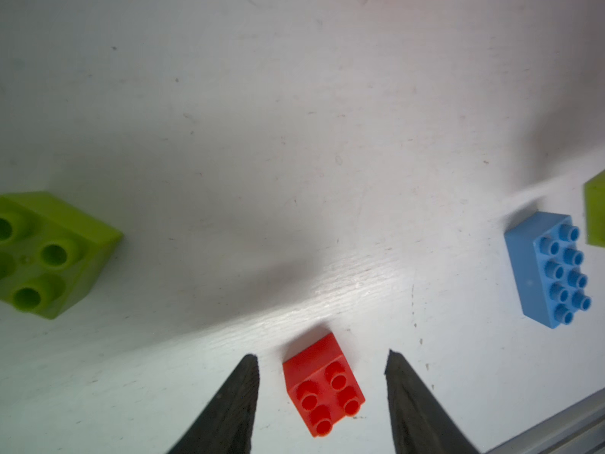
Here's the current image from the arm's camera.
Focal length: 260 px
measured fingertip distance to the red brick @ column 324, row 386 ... 4 cm
